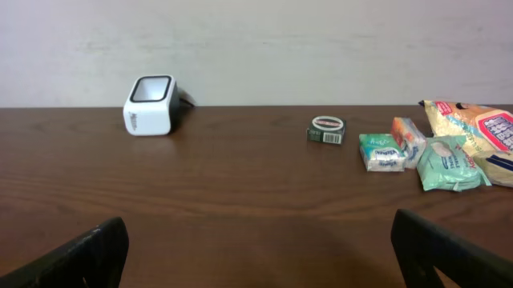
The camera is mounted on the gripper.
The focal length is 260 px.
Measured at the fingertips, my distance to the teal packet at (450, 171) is 35.8 cm.
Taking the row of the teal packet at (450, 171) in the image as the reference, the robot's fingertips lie below it.
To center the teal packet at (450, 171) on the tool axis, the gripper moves 25.8 cm right and 10.5 cm down.
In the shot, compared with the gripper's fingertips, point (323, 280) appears lower.
